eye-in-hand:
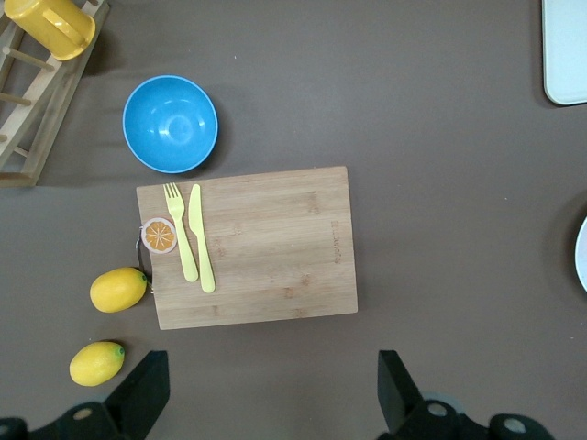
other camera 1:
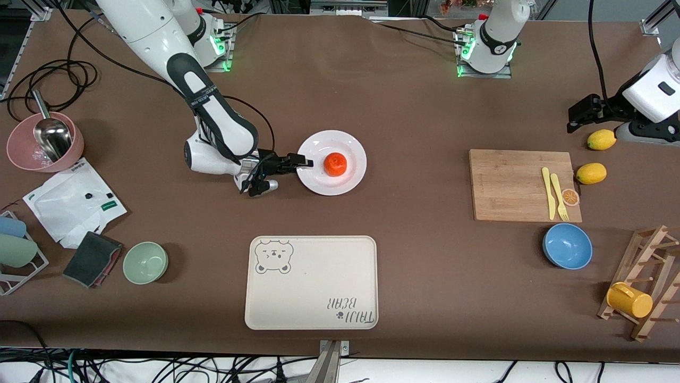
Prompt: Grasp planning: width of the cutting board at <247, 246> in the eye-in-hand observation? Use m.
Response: ~0.325 m

